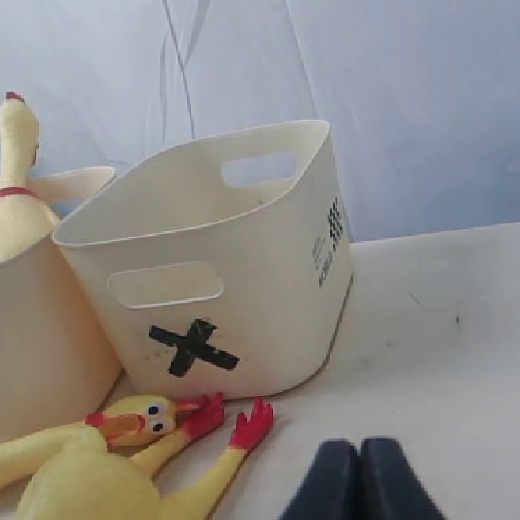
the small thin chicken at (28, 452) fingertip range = 40 cm.
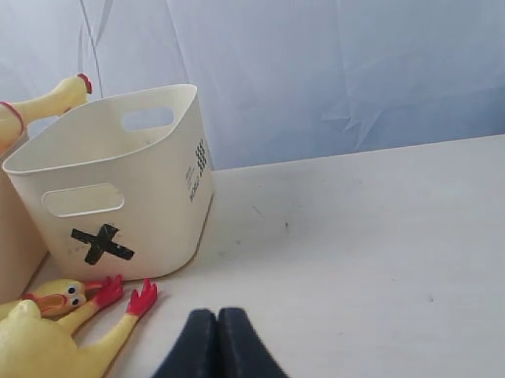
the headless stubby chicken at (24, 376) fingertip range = 26 cm.
